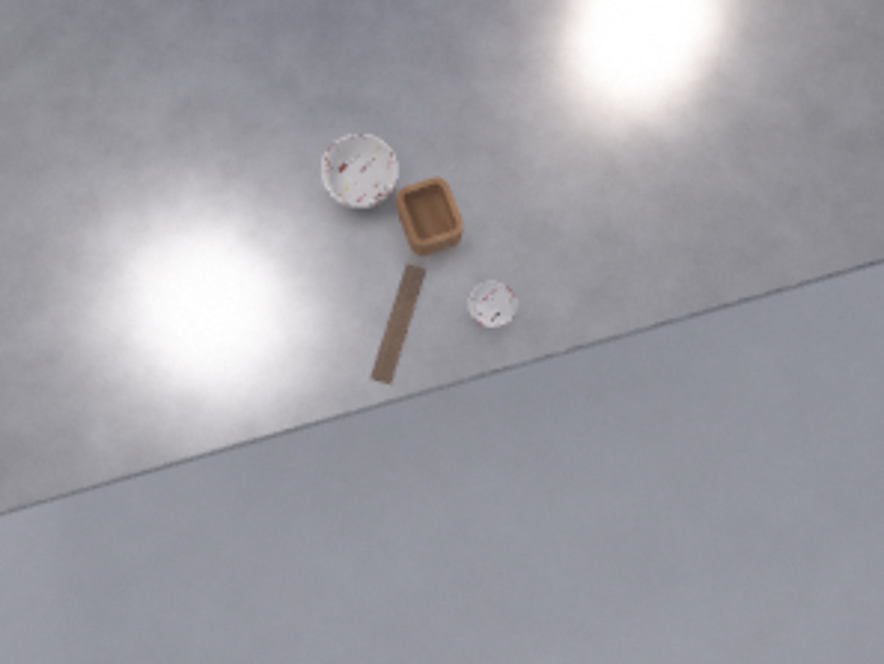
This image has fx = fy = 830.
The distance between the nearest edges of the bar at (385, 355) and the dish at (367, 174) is 86 millimetres.
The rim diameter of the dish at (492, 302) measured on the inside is 57 millimetres.
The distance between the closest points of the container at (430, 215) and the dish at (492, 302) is 65 millimetres.
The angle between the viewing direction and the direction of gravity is 14 degrees.
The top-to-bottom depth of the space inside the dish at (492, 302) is 12 millimetres.
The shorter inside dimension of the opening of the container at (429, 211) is 54 millimetres.
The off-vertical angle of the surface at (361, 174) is 88 degrees.
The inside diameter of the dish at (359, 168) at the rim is 95 millimetres.
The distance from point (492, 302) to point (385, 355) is 154 millimetres.
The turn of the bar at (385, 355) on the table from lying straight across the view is 74 degrees.
